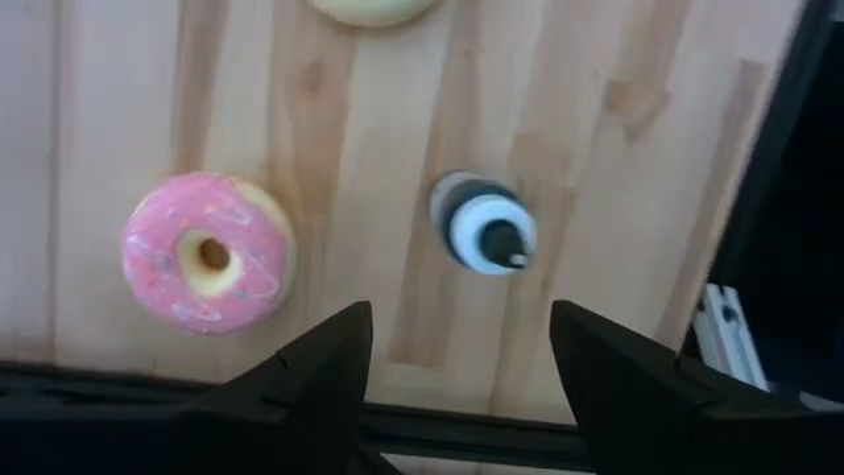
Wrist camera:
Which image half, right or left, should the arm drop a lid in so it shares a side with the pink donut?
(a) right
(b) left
(b)
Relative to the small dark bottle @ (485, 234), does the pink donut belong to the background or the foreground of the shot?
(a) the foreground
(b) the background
(b)
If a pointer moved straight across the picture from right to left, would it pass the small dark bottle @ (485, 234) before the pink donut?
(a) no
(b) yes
(b)
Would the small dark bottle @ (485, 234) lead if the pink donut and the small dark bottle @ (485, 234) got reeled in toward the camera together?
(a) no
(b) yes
(b)
